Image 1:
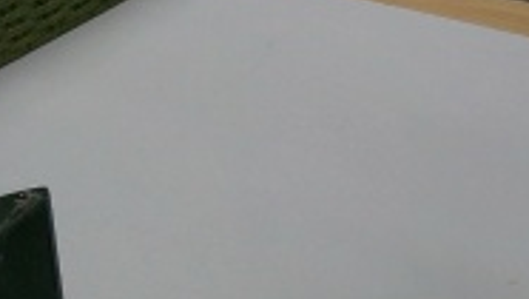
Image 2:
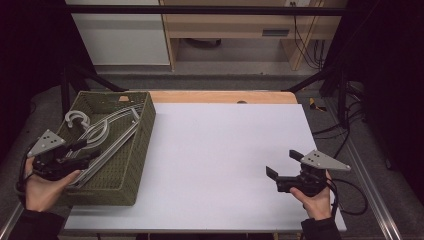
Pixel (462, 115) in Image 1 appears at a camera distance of 378 mm.
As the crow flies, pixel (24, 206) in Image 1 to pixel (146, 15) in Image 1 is 473 mm.
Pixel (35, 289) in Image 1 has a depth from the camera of 85 mm.
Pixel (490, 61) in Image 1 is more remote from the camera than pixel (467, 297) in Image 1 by 148 mm.
